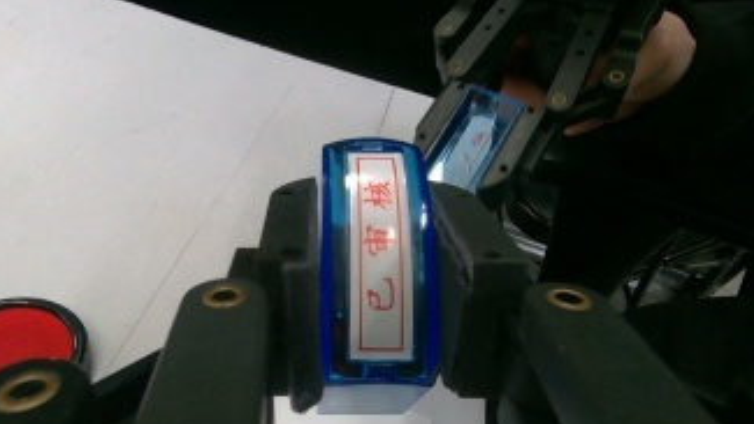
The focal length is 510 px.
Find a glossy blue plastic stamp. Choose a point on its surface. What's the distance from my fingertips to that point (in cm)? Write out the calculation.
Where the fingertips would meet: pixel (356, 249), depth ≈ 10.8 cm
Glossy blue plastic stamp: pixel (379, 297), depth ≈ 9.5 cm
Ahead = object depth - fingertip depth = 9.5 - 10.8 = -1.3 cm
Right of the fingertips ≈ 0.4 cm
Down from the fingertips ≈ 1.0 cm
Distance = √(ahead² + right² + down²) = √((-1.3)² + 0.4² + 1.0²) = 1.7 cm
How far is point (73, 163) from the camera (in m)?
0.346
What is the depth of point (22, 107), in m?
0.373
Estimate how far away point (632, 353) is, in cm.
6.5
